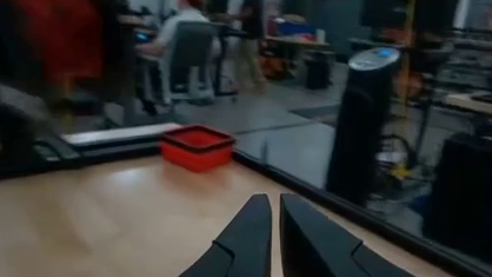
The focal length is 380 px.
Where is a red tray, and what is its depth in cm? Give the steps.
Pixel: (188, 152)
Endpoints: (161, 148), (232, 148)
Size in pixels = 232 - 161 = 71 px
Physical size ≈ 13.4 cm
Distance = focal length * physical size / size in pixels = 380 * 13.4 / 71 = 71.7 cm
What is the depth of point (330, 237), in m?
0.07
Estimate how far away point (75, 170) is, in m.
0.65
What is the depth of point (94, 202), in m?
0.55
